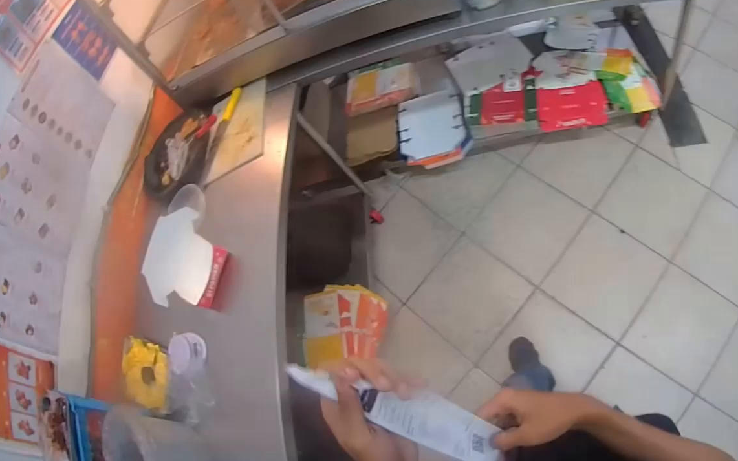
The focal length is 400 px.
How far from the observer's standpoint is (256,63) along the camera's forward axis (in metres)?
1.263

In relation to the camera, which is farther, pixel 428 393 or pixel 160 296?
pixel 428 393

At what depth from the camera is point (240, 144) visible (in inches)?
48.48

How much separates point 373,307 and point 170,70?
48.65 inches

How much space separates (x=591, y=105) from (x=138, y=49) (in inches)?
74.64

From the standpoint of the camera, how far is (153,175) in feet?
4.375

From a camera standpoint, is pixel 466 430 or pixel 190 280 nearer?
pixel 466 430

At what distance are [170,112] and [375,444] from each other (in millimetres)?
1468

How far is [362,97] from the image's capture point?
191.7 centimetres

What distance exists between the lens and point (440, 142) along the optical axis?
1.695 m

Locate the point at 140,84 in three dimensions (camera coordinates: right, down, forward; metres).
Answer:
(-1.021, -0.560, 1.417)

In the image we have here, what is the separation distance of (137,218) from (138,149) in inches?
11.73

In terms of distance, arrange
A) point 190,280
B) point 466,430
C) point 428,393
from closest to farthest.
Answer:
point 466,430 < point 190,280 < point 428,393

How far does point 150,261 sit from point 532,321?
136.6cm

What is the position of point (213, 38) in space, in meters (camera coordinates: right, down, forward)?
(-0.652, -0.695, 1.335)

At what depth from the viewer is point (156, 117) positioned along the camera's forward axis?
139.1 centimetres

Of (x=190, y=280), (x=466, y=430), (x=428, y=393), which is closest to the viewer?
(x=466, y=430)

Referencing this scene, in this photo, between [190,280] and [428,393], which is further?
[428,393]

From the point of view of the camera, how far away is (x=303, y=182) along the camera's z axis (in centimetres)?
205.9

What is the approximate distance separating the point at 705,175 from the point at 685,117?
371mm

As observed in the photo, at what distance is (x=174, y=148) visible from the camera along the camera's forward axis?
129.7cm

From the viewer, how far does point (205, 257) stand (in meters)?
1.021

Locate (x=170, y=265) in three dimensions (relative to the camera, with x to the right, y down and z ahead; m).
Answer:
(-0.577, 0.108, 1.038)
